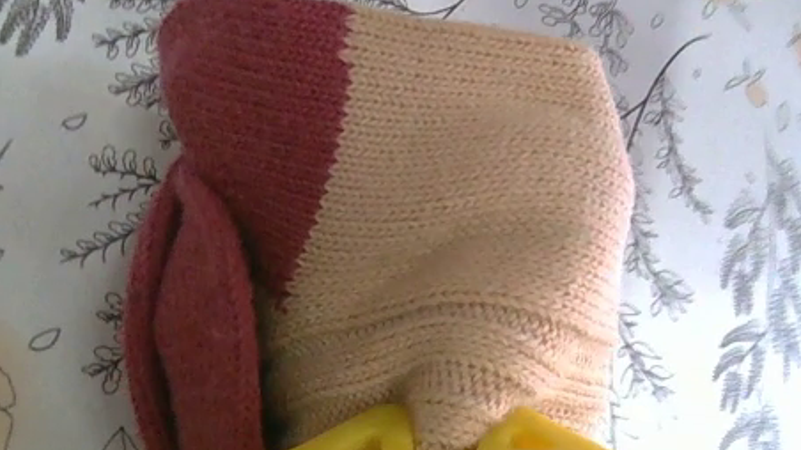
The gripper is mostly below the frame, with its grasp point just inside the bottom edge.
| sideways and up-down gripper shift to the peach sock at (438, 213) (centimeters) | left by 0.0 and up by 3.0 |
| TCP to the peach sock at (438, 213) along tool axis (centimeters) | 1.0 |
